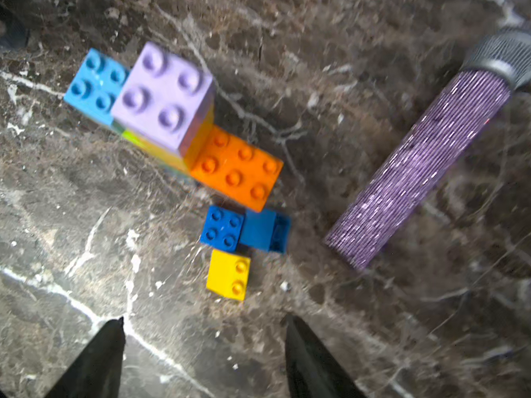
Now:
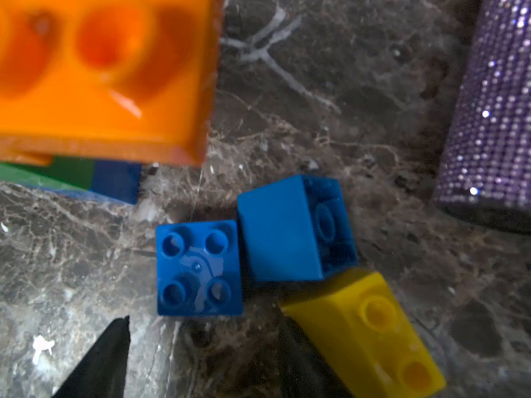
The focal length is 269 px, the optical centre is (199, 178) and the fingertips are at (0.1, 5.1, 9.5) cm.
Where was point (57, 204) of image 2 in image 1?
[156, 171]
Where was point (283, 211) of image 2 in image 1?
[264, 221]
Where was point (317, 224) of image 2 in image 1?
[274, 232]
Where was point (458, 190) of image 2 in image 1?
[329, 240]
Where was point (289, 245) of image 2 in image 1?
[259, 235]
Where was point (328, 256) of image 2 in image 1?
[272, 246]
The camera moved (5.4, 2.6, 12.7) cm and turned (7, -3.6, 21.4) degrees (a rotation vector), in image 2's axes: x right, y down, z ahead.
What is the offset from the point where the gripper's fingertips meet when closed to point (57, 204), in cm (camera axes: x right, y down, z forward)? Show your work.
Match in image 1: (156, 171)
Lens distortion: small
Without the rotation = (156, 171) rotated by (-7, 3.6, -21.4) degrees = (179, 216)
Shift in x = 179 - 57 = 122 px
Pixels from centre = 179 - 199 = -20 px
Depth = (focal length × move right - pixels from centre × move ahead) / shift = (269 × 5.4 - (-20) × 12.7) / 122 = (1452.6 - (-254)) / 122 = 1706.6 / 122 = 14.0 cm
Right of the camera = (x - centre x) × depth / focal length = (57 - 199) × 14.0 / 269 = -7.4 cm
Down from the camera = (y - centre y) × depth / focal length = (204 - 178) × 14.0 / 269 = 1.4 cm
From the fingertips = (right, down, depth) - fingertips = (-7.4, 1.4, 14.0) - (0.1, 5.1, 9.5) = (-7.5, -3.7, 4.5) cm
If I closed now, would that point be between the fingertips? no
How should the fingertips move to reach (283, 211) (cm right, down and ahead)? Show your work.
Match in image 1: (264, 221)
Lens distortion: small, but non-square pixels can throw off triangulation
Depth by eye ≈ 9.7 cm
Right of the camera = (x - centre x) × depth / focal length = (283 - 199) × 9.7 / 269 = 3.0 cm
Down from the camera = (y - centre y) × depth / focal length = (211 - 178) × 9.7 / 269 = 1.2 cm
From the fingertips = (right, down, depth) - fingertips = (3.0, 1.2, 9.7) - (0.1, 5.1, 9.5) = (2.9, -3.9, 0.2) cm
If I closed now, would that point be between the fingertips? no
